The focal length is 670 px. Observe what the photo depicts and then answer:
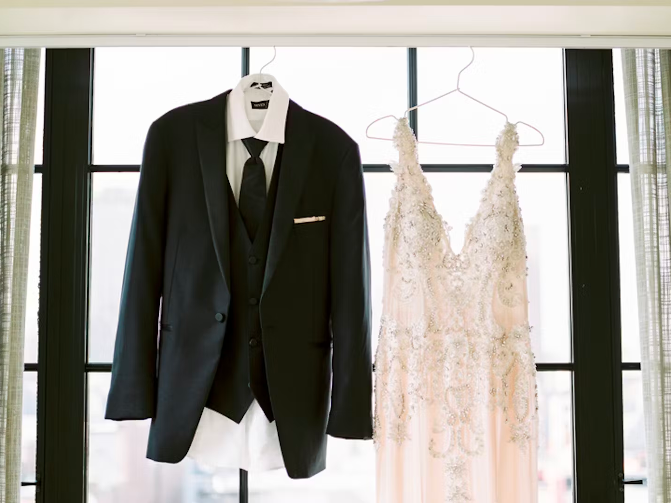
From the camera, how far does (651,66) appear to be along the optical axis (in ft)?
6.89

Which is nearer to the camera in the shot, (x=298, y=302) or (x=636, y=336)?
(x=298, y=302)

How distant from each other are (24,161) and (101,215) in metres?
0.29

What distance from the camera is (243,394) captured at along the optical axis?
68.8 inches

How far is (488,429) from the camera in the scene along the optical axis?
1788 millimetres

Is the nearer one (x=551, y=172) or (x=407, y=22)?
(x=407, y=22)

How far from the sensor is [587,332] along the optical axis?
2.15 metres

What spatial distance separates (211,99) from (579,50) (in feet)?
4.09

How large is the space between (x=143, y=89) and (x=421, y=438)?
1.43 meters

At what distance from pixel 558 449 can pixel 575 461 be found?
0.06 meters

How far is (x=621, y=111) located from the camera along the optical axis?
2.22 m

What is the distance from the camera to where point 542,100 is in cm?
223

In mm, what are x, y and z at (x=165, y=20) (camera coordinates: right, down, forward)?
(-463, -628, 1807)

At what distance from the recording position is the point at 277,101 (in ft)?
6.00

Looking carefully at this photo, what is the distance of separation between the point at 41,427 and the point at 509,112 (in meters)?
1.82

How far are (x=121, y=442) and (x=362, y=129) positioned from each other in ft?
4.22

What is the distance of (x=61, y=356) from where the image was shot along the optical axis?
2.11m

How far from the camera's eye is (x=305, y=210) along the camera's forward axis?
180 cm

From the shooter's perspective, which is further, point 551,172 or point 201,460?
point 551,172

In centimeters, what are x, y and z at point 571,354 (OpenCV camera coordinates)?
(77, 33, 216)

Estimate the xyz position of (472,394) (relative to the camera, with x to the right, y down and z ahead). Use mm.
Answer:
(368, 386, 1795)
